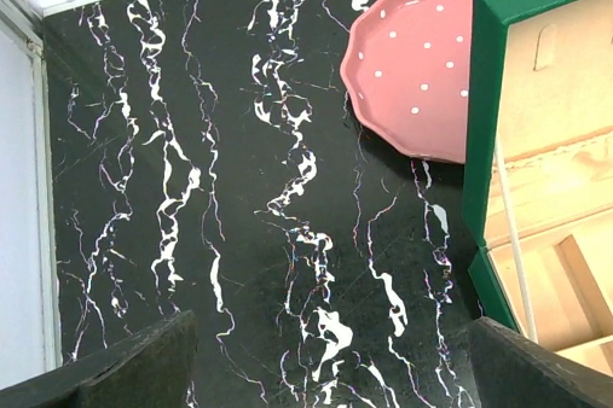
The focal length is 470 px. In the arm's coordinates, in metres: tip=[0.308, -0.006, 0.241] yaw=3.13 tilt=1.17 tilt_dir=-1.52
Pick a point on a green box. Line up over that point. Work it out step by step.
Green box: pixel (483, 116)
Where the gripper would land: (374, 375)
Gap right in the picture ≈ 0.065 m
Gap up in the picture ≈ 0.116 m
Picture right, in the arm's axes = (cos(yaw), sin(yaw)) = (cos(3.13), sin(3.13)) = (-1.000, 0.012)
Picture up, in the arm's axes = (-sin(yaw), cos(yaw)) = (-0.012, -1.000)
Move = gap right × picture right + gap up × picture up = 0.065 × (-1.000, 0.012) + 0.116 × (-0.012, -1.000) = (-0.066, -0.115) m
Target = tip + move = (0.308, -0.006) + (-0.066, -0.115) = (0.242, -0.121) m
Length of the move = √((-0.066)² + (-0.115)²) = 0.133 m
Already lined up (within 0.02 m)? 0.133 ≥ 0.02, so no
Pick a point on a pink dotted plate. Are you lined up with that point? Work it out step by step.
Pink dotted plate: pixel (417, 62)
Where the gripper would land: (374, 375)
Gap right in the picture ≈ 0.043 m
Gap up in the picture ≈ 0.277 m
Picture right, in the arm's axes = (cos(yaw), sin(yaw)) = (cos(3.13), sin(3.13)) = (-1.000, 0.012)
Picture up, in the arm's axes = (-sin(yaw), cos(yaw)) = (-0.012, -1.000)
Move = gap right × picture right + gap up × picture up = 0.043 × (-1.000, 0.012) + 0.277 × (-0.012, -1.000) = (-0.046, -0.276) m
Target = tip + move = (0.308, -0.006) + (-0.046, -0.276) = (0.262, -0.282) m
Length of the move = √((-0.046)² + (-0.276)²) = 0.280 m
Lined up (within 0.02 m)? 0.280 ≥ 0.02, so no
